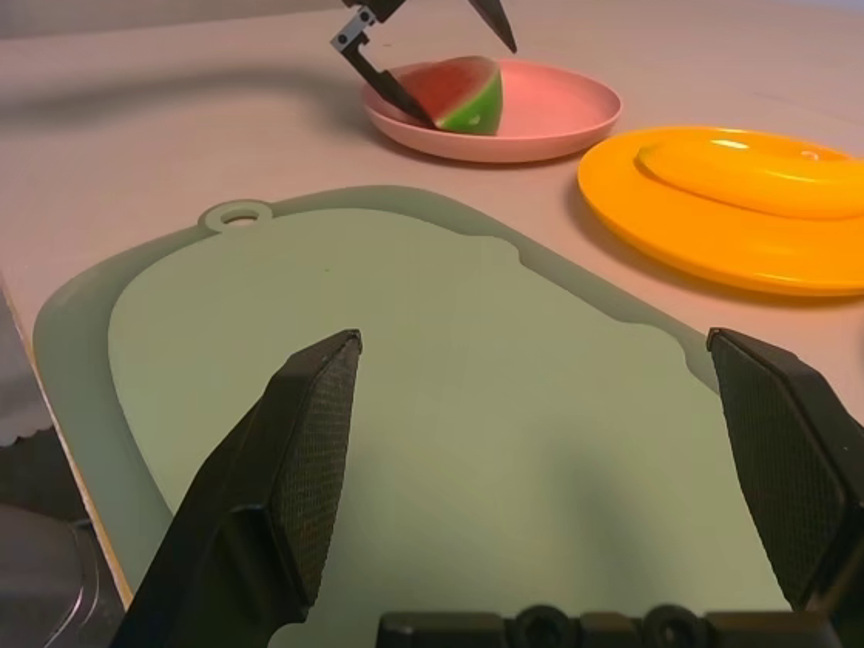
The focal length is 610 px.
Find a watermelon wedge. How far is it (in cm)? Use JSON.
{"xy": [460, 90], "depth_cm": 40.7}
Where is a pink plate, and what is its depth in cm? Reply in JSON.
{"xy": [560, 113], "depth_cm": 45.4}
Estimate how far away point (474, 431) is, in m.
0.205
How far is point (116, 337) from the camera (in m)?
0.234
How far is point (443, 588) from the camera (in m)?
0.161
